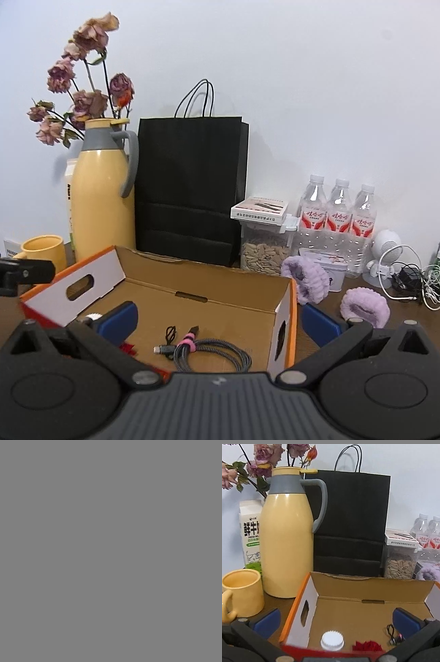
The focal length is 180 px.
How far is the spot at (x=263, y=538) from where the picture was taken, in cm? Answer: 38.6
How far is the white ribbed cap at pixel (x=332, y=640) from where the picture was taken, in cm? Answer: 26.7
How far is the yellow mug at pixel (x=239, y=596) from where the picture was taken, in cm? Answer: 31.1
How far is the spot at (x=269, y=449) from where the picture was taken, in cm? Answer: 35.8
